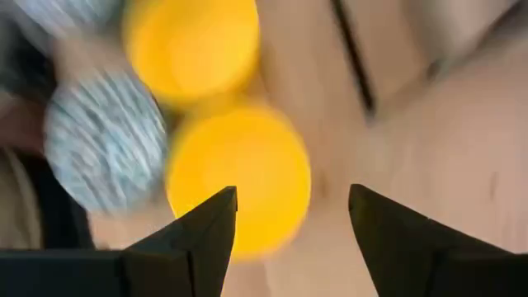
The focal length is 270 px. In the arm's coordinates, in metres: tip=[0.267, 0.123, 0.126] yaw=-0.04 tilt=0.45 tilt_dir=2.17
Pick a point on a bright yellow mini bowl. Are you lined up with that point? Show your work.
Bright yellow mini bowl: at (239, 148)
Where the gripper would land: (318, 172)
Gap right in the image ~ -0.058 m
Gap up in the image ~ 0.021 m
Image right, in the arm's axes = (cos(yaw), sin(yaw)) = (cos(-0.04), sin(-0.04)) = (0.999, -0.040)
Image up, in the arm's axes = (-sin(yaw), cos(yaw)) = (0.040, 0.999)
Move = gap right * image right + gap up * image up = -0.058 * (0.999, -0.040) + 0.021 * (0.040, 0.999) = (-0.057, 0.023) m
Goal = tip + move = (0.267, 0.123) + (-0.057, 0.023) = (0.210, 0.146) m
Distance to move = sqrt((-0.057)**2 + 0.023**2) = 0.061 m
Lined up (within 0.02 m)? 0.061 >= 0.02, so no
